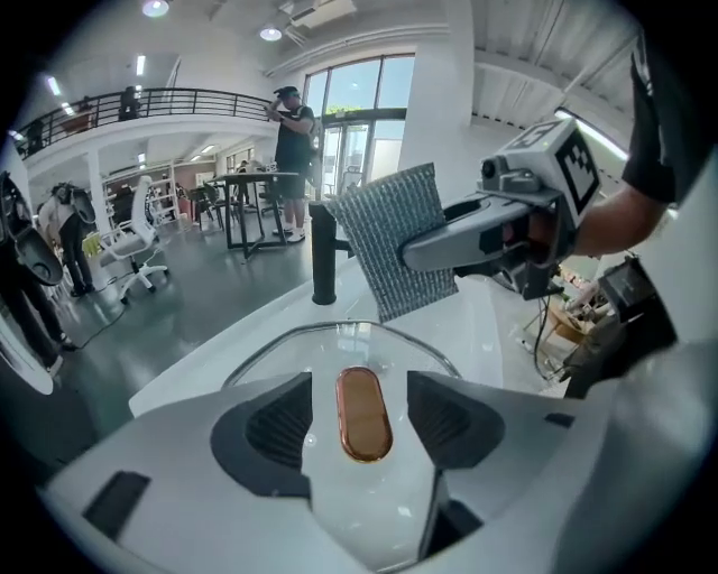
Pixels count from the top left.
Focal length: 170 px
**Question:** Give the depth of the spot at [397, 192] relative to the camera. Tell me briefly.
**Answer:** Around 11.9cm.

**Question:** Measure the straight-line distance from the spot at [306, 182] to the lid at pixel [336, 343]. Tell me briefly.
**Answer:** 206.7cm or so.

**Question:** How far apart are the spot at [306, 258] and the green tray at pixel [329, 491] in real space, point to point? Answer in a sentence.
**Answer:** This image doesn't seem to have a green tray in it.

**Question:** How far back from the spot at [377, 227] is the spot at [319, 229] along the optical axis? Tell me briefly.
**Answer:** Looks like 11.6cm.

